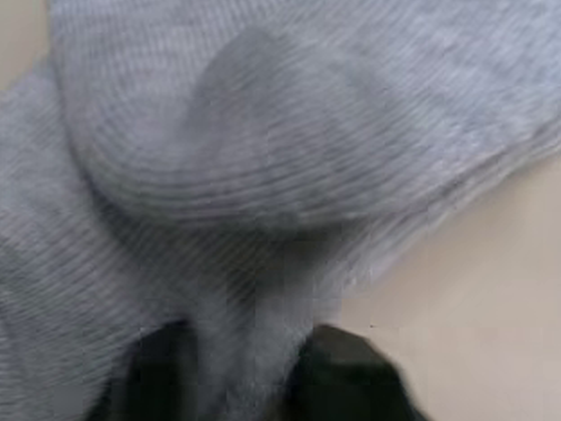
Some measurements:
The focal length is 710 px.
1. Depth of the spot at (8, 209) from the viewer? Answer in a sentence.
The depth of the spot at (8, 209) is 98 mm.
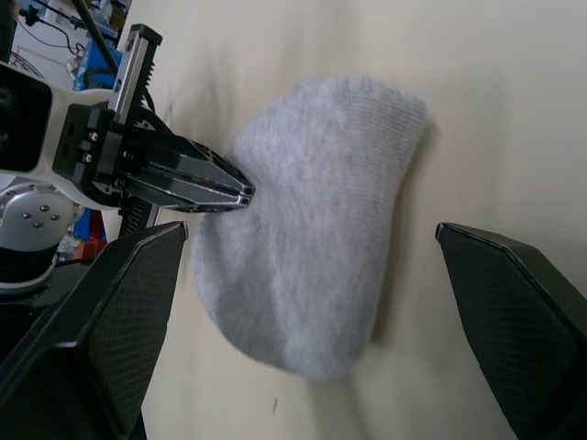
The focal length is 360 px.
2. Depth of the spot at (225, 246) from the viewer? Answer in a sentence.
The depth of the spot at (225, 246) is 135 mm.
